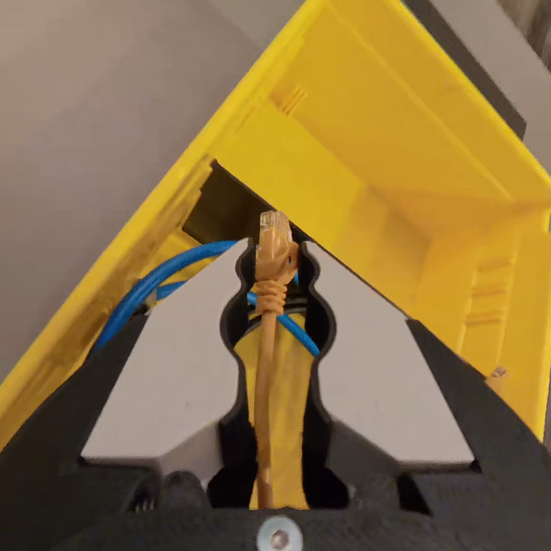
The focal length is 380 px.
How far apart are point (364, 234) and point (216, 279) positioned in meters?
0.22

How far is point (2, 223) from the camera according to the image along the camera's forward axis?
189 mm

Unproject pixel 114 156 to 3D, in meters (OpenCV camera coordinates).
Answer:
(-0.094, -0.070, 0.223)

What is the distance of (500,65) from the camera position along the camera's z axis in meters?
0.49

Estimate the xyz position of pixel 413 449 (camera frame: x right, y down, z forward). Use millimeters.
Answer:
(24, 30, 64)

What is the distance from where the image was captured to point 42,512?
56 millimetres

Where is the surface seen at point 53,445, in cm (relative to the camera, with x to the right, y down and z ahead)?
(-3.8, 2.9, 6.5)

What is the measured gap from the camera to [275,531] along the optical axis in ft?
0.17

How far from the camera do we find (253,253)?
0.13m

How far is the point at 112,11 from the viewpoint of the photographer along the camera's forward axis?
0.800 feet

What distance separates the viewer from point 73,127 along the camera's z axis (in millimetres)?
216

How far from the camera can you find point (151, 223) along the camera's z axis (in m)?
0.12

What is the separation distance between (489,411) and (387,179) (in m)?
0.26

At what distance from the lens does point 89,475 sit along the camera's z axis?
0.06m
